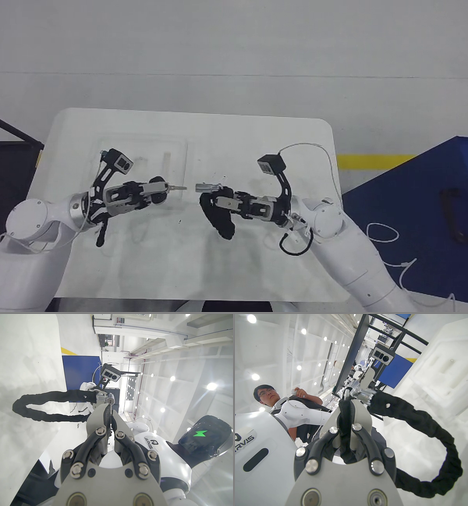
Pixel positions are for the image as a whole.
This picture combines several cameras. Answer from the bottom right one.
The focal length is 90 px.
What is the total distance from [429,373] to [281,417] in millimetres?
651

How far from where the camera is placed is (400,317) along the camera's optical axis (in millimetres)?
3630

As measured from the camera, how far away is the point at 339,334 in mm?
5410

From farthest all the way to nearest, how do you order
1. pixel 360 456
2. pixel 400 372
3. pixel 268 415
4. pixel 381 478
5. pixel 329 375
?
pixel 329 375
pixel 400 372
pixel 268 415
pixel 360 456
pixel 381 478

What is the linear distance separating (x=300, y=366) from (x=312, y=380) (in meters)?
1.145

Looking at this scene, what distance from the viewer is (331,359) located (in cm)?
563.2

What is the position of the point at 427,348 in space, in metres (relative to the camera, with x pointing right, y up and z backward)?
(0.414, 0.307, -0.414)

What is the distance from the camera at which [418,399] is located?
1.209 ft

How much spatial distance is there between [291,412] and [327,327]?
5.763 meters

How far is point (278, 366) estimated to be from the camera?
10.935ft

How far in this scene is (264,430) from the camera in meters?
0.260

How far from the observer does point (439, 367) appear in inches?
11.29

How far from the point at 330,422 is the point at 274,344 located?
434.3cm

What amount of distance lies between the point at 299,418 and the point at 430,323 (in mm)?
3288

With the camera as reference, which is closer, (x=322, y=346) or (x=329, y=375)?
(x=322, y=346)

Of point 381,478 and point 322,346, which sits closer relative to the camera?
point 381,478

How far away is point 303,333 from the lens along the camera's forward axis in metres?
3.429

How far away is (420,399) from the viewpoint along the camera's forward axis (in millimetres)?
357

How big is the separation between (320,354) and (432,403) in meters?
5.726

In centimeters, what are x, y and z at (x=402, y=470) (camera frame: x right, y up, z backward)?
(18.2, -21.1, -27.7)

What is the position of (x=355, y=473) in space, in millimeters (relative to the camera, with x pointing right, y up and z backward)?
(4, -43, -54)

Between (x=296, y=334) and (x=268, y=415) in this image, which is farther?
(x=296, y=334)

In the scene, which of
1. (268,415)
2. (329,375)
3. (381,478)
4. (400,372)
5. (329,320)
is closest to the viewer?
(381,478)
